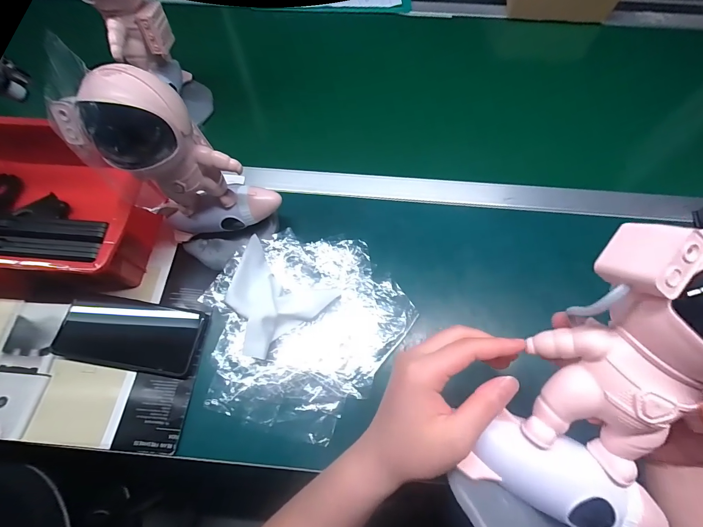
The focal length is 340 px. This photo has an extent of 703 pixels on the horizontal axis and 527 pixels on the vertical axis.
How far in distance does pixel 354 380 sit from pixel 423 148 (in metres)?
0.677

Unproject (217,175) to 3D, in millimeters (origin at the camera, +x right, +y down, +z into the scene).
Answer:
(-138, -91, 347)

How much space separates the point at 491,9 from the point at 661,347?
0.707 meters

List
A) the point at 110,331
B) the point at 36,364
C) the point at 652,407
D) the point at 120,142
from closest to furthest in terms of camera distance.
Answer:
1. the point at 652,407
2. the point at 120,142
3. the point at 36,364
4. the point at 110,331

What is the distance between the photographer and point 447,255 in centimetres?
45.1

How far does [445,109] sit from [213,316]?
2.347ft

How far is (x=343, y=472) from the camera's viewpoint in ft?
0.838

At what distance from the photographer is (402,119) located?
32.40 inches

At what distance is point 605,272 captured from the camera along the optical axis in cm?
19.3

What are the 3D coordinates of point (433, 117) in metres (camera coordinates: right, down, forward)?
(0.200, -0.357, 0.825)

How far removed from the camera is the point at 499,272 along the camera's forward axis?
1.458 feet

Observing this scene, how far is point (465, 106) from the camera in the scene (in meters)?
0.808

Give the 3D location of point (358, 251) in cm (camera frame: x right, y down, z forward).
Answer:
(0.9, -1.5, 44.4)

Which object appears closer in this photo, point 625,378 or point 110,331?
point 625,378

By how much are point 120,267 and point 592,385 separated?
0.442 m

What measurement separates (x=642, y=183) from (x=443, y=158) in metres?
0.597

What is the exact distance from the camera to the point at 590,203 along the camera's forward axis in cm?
49.1

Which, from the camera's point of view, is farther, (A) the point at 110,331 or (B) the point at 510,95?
(B) the point at 510,95

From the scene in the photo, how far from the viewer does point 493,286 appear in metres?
0.437

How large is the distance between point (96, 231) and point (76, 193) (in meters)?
0.158

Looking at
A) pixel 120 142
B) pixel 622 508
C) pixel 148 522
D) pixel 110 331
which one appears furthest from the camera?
pixel 148 522

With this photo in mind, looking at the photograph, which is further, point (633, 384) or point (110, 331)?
point (110, 331)

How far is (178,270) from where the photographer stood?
430mm
